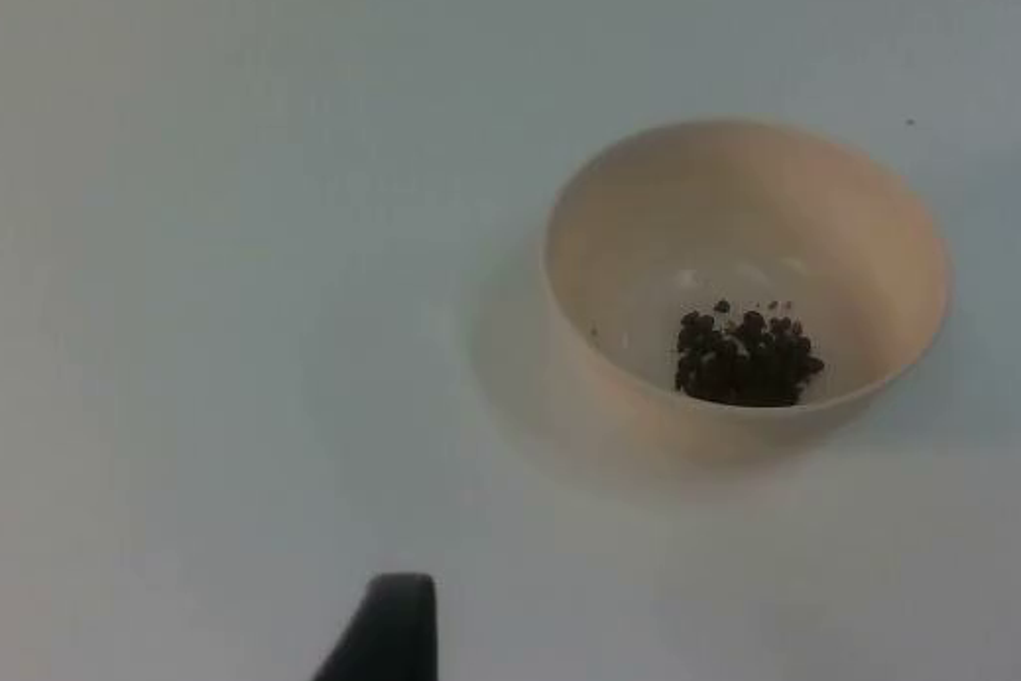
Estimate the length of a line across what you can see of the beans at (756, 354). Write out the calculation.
Real span ≈ 5.6 cm
Edges: (676, 350), (820, 358)
Span in pixels = √((820 − 676)² + (358 − 350)²) = 144 px
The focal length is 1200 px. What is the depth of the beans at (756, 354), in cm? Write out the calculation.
Distance = focal length × real span ÷ span in pixels = 1200 × 5.6 ÷ 144 = 46.7 cm
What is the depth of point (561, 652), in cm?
41.3
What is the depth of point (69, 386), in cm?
49.3
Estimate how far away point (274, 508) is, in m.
0.453
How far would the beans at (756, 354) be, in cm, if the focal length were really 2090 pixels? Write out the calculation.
Distance = focal length × real span ÷ span in pixels = 2090 × 5.6 ÷ 144 = 81.3 cm
